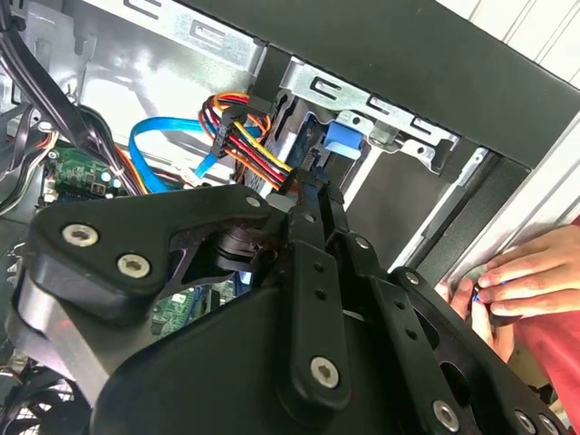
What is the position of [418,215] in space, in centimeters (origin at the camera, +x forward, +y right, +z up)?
(20.9, 7.5, 0.0)

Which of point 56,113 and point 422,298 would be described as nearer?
point 422,298

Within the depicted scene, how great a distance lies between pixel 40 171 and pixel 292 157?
24.8 centimetres

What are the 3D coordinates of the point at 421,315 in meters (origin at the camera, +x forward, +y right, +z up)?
(0.107, 0.040, -0.030)

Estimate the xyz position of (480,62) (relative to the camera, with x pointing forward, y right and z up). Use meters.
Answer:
(0.136, 0.073, 0.059)

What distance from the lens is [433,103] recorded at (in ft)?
0.466

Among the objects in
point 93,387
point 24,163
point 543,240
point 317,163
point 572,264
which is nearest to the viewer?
point 93,387

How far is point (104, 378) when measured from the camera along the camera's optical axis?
5.9 centimetres

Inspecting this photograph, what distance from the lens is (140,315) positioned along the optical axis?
0.224ft

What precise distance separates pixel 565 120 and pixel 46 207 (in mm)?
189

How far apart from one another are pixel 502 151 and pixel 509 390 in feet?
0.358

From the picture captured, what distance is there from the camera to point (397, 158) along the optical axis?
10.23 inches

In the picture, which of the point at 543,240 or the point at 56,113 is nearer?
the point at 56,113

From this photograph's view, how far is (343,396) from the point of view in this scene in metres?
0.060

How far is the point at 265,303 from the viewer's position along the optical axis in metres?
0.082

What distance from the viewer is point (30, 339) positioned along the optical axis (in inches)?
2.87

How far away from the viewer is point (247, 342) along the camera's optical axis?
70 mm

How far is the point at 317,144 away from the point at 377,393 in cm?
11.9

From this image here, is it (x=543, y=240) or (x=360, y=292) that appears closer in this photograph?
(x=360, y=292)

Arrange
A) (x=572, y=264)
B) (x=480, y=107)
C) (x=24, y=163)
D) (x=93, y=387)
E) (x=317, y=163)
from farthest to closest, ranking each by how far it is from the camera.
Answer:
1. (x=572, y=264)
2. (x=24, y=163)
3. (x=317, y=163)
4. (x=480, y=107)
5. (x=93, y=387)

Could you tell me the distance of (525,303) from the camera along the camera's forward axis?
0.388 metres

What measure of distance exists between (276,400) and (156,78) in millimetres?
286

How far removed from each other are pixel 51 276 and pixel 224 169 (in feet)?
0.851
